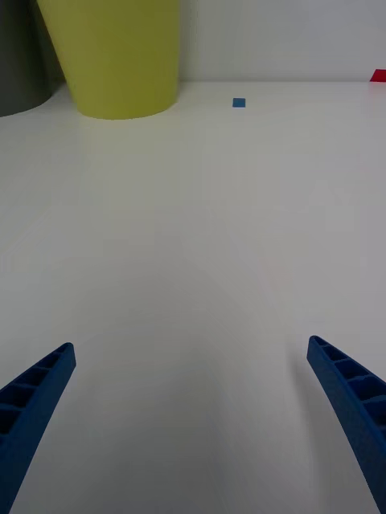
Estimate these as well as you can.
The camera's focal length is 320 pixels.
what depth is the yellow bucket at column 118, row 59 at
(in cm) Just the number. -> 38.1
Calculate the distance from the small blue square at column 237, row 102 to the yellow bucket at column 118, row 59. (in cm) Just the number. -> 18.5
